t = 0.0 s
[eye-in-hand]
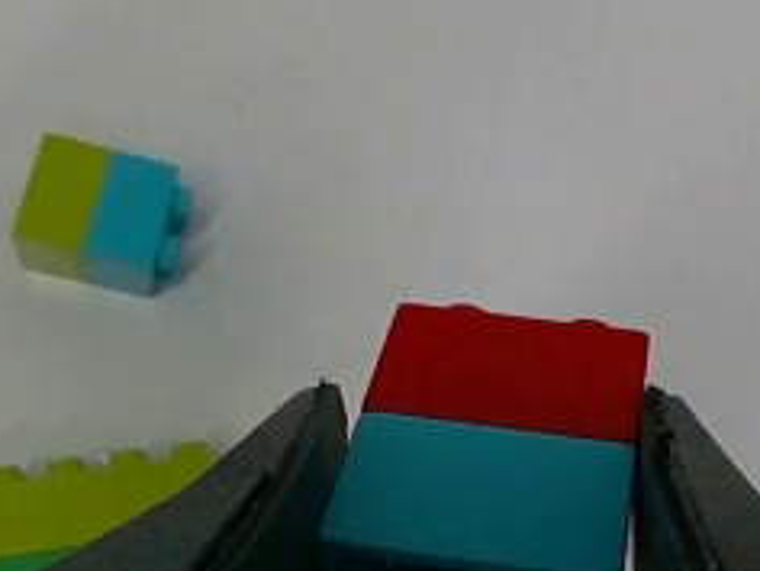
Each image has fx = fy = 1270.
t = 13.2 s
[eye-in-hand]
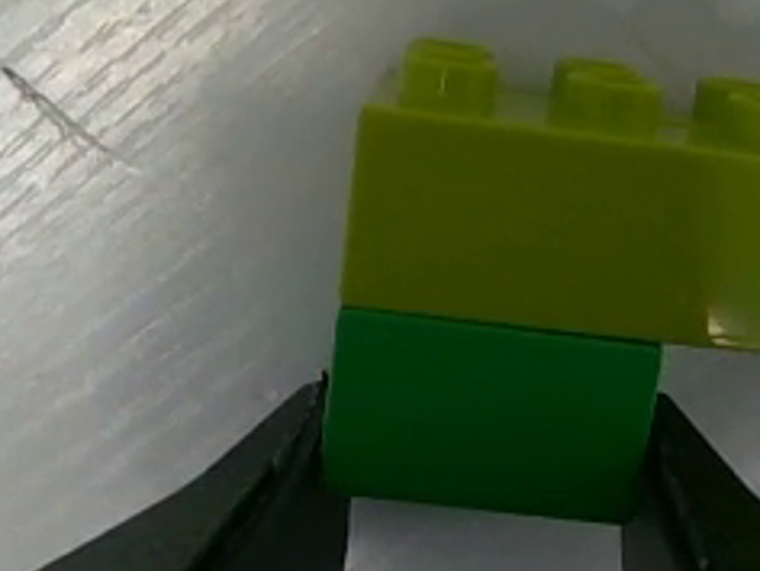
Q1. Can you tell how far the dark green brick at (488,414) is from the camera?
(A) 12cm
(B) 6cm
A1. (A)

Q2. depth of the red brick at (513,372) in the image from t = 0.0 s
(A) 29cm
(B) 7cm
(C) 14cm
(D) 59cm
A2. (C)

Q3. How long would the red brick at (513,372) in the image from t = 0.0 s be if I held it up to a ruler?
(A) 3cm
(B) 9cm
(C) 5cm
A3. (A)

